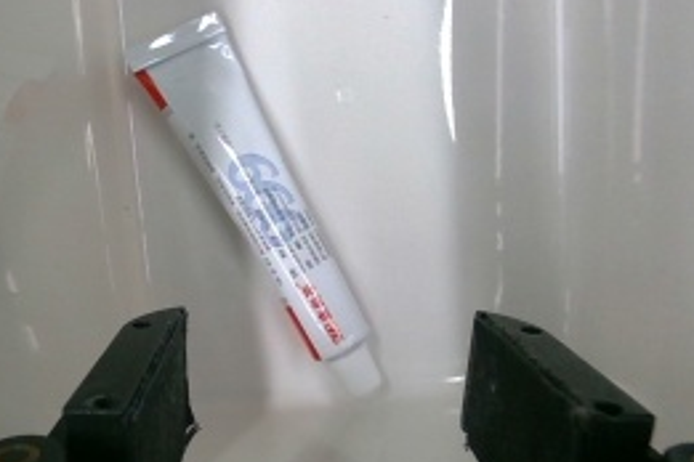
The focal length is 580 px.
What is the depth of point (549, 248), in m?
0.21
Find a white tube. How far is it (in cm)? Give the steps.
Pixel: (187, 67)
Endpoints: (169, 32), (335, 374)
Apparent size = √((335 - 169)² + (374 - 32)²) = 380 px
Real size ≈ 13.4 cm
Distance = focal length · real size / apparent size = 580 · 13.4 / 380 = 20.5 cm
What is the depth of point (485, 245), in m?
0.21
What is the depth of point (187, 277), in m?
0.21
